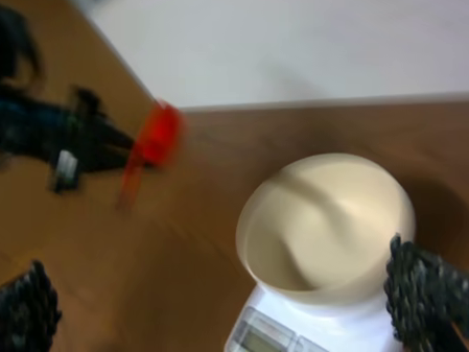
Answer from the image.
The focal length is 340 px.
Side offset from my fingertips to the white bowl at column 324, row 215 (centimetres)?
13.4 right

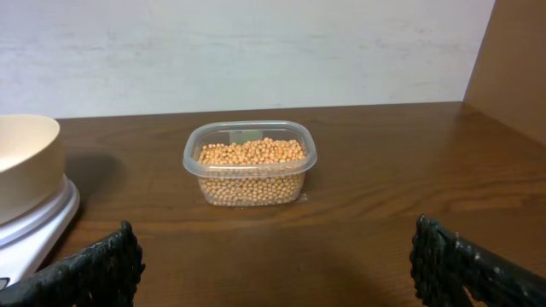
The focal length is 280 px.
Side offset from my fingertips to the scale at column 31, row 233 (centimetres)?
24.7 left

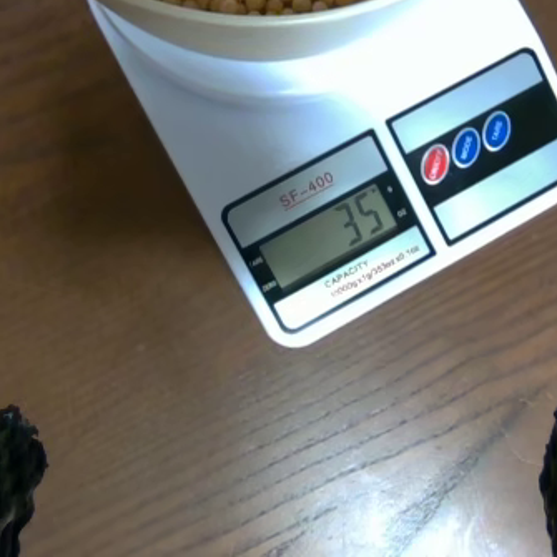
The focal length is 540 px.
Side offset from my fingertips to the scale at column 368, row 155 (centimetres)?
2.9 right

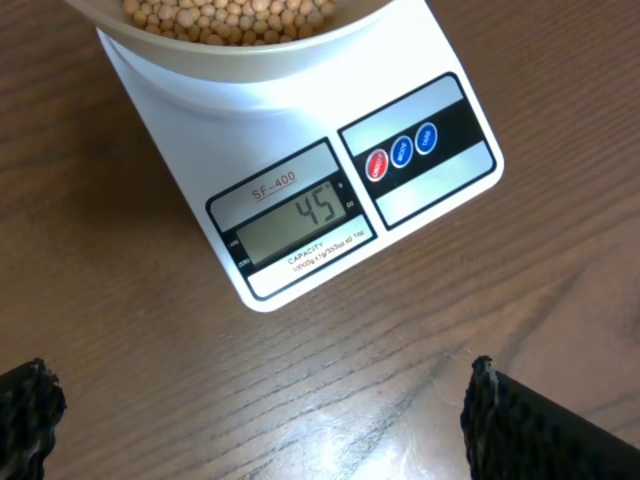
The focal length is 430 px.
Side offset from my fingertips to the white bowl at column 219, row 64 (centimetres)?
1.4 left

